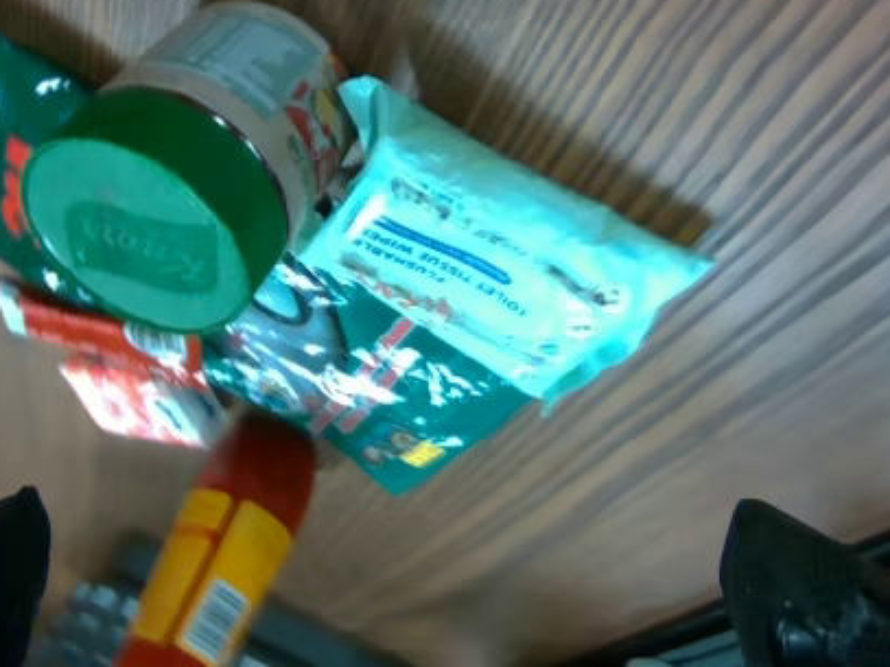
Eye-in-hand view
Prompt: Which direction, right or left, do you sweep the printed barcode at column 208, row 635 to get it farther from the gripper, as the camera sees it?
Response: left

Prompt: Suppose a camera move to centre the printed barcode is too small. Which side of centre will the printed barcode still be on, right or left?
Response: left

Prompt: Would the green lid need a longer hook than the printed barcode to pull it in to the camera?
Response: no

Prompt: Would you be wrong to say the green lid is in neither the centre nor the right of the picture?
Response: no

